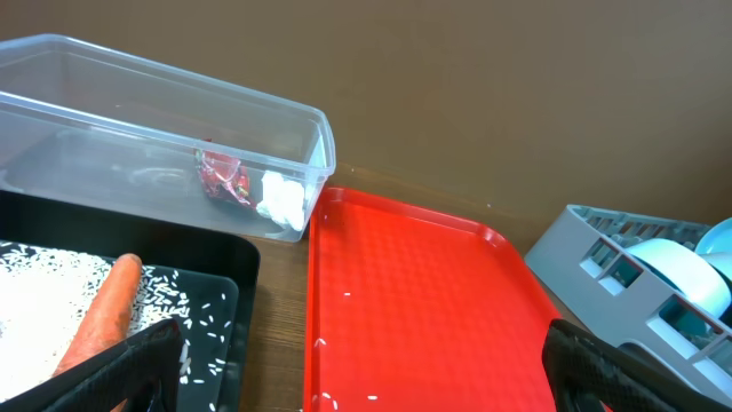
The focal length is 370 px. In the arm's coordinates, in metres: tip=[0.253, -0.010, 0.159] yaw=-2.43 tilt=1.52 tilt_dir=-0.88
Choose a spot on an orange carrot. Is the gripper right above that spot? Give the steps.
Orange carrot: at (105, 324)
Going straight down, the gripper lands: below the picture
Gap right in the picture ~ -0.116 m
Gap up in the picture ~ 0.091 m
Picture right, in the arm's axes = (cos(yaw), sin(yaw)) = (cos(-2.43), sin(-2.43)) = (-0.757, -0.653)
Picture up, in the arm's axes = (-sin(yaw), cos(yaw)) = (0.653, -0.757)
Move = gap right * picture right + gap up * picture up = -0.116 * (-0.757, -0.653) + 0.091 * (0.653, -0.757) = (0.147, 0.007) m
New position = tip + move = (0.253, -0.010) + (0.147, 0.007) = (0.400, -0.003) m
Distance to move = sqrt(0.147**2 + 0.007**2) = 0.147 m
Lined up (within 0.02 m)? 0.147 >= 0.02, so no
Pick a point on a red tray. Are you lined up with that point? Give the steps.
Red tray: at (432, 310)
Going straight down, the gripper lands: below the picture
Gap right in the picture ~ 0.133 m
Gap up in the picture ~ 0.213 m
Picture right, in the arm's axes = (cos(yaw), sin(yaw)) = (cos(-2.43), sin(-2.43)) = (-0.757, -0.653)
Picture up, in the arm's axes = (-sin(yaw), cos(yaw)) = (0.653, -0.757)
Move = gap right * picture right + gap up * picture up = 0.133 * (-0.757, -0.653) + 0.213 * (0.653, -0.757) = (0.038, -0.248) m
New position = tip + move = (0.253, -0.010) + (0.038, -0.248) = (0.291, -0.258) m
Distance to move = sqrt(0.038**2 + (-0.248)**2) = 0.251 m
Lined up (within 0.02 m)? 0.251 >= 0.02, so no
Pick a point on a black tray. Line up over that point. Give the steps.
Black tray: at (41, 222)
Going straight down, the gripper lands: below the picture
Gap right in the picture ~ -0.207 m
Gap up in the picture ~ 0.169 m
Picture right, in the arm's axes = (cos(yaw), sin(yaw)) = (cos(-2.43), sin(-2.43)) = (-0.757, -0.653)
Picture up, in the arm's axes = (-sin(yaw), cos(yaw)) = (0.653, -0.757)
Move = gap right * picture right + gap up * picture up = -0.207 * (-0.757, -0.653) + 0.169 * (0.653, -0.757) = (0.267, 0.007) m
New position = tip + move = (0.253, -0.010) + (0.267, 0.007) = (0.520, -0.003) m
Distance to move = sqrt(0.267**2 + 0.007**2) = 0.267 m
Lined up before the move (within 0.02 m)? 0.267 >= 0.02, so no
